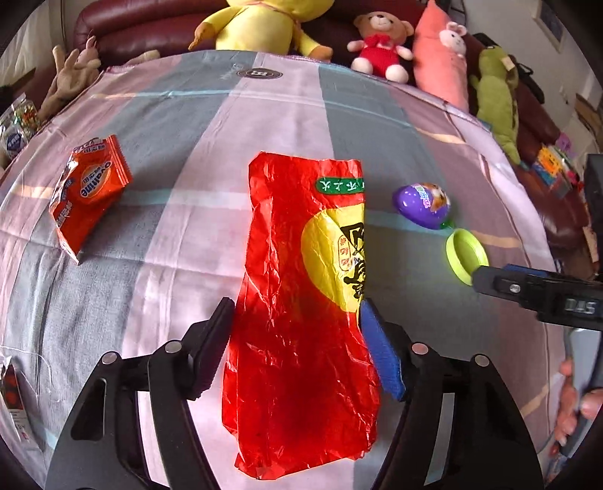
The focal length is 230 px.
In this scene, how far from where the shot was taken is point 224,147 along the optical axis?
0.196m

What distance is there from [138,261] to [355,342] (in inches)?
5.58

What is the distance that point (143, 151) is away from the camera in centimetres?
18.2

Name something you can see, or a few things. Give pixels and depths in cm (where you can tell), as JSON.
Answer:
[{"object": "orange packet", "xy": [88, 196]}, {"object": "red wrapper", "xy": [301, 301], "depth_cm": 12.3}]

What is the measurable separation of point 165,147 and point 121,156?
2.47 inches

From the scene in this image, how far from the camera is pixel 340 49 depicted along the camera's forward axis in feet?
1.777

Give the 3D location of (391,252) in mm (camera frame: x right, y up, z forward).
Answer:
(73, -5, 164)

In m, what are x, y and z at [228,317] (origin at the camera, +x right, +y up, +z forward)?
(-0.031, -0.033, 0.102)

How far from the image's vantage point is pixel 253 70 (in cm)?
34.0

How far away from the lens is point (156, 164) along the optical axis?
0.572 feet

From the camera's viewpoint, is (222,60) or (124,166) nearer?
(124,166)

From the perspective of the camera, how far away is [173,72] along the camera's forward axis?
0.992 feet

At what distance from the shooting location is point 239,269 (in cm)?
13.7

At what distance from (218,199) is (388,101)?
375 millimetres

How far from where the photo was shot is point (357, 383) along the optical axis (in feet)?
0.330

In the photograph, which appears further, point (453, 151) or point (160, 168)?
point (453, 151)

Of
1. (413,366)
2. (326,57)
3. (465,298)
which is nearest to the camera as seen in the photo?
(413,366)

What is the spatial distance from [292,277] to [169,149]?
174 mm
